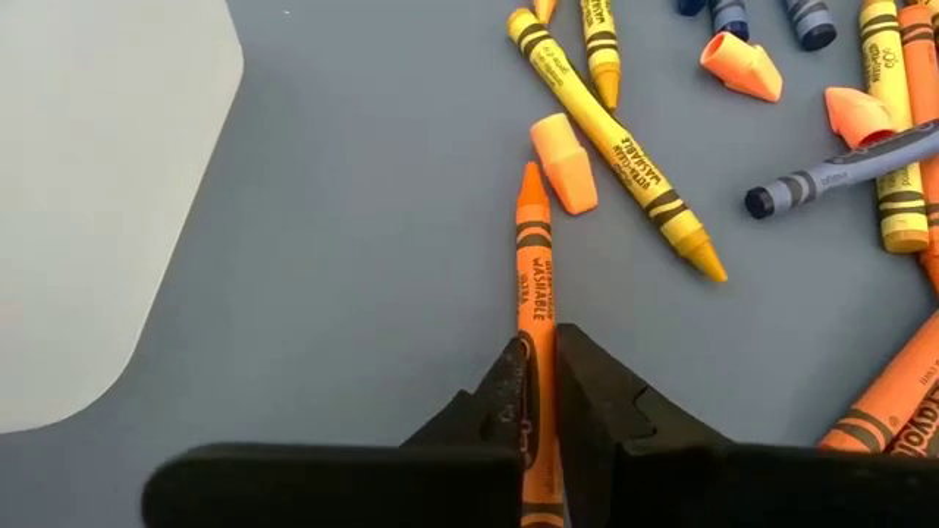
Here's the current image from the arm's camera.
Euclidean distance the orange crayon near x=534, y=279 to the yellow crayon near x=616, y=145 ... 3.9 cm
breadth of the short orange stub near x=565, y=162 ... 1.1 cm
viewer distance to the short orange stub near x=565, y=162 ... 10.9 cm
